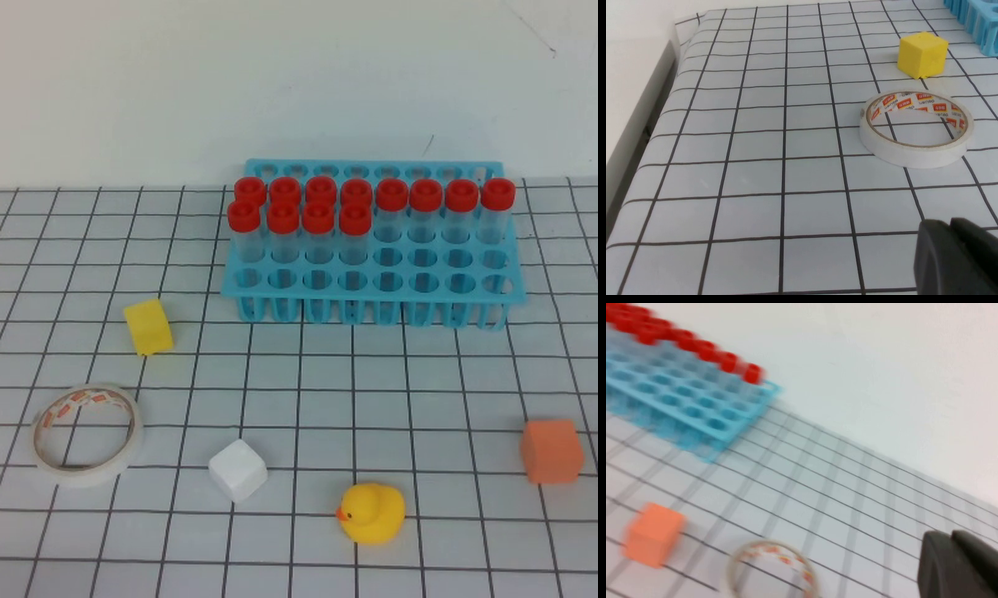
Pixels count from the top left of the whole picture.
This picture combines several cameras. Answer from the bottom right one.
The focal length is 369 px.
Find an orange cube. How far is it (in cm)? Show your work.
Location: (654, 533)
Opposite edges: (640, 563), (664, 507)
Span in pixels = sqrt((664 - 640)^2 + (563 - 507)^2) = 61 px
Physical span ≈ 5.2 cm
Depth = focal length * physical span / span in pixels = 369 * 5.2 / 61 = 31.5 cm
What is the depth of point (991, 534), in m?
0.60
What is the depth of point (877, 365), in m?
0.60
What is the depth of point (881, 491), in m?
0.57
